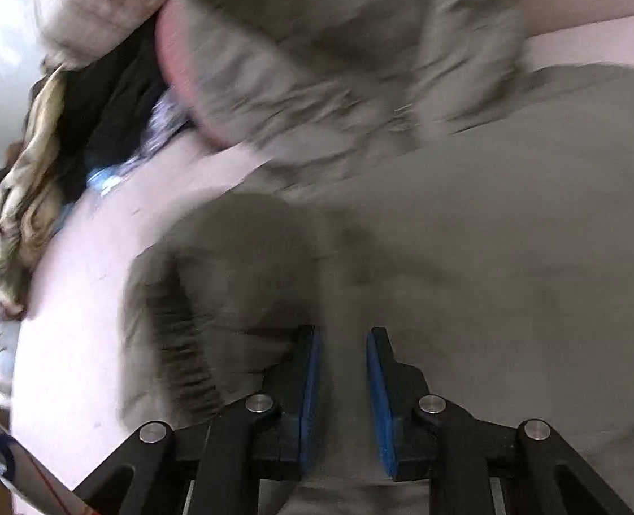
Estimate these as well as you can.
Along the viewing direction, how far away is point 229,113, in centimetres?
approx. 25.9cm
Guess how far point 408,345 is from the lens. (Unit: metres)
approx. 0.121m
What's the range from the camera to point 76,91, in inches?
approx. 18.1in
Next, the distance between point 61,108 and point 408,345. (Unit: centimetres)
approx. 68.5cm
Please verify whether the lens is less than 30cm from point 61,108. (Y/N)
N
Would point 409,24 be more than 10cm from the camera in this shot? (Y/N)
Y
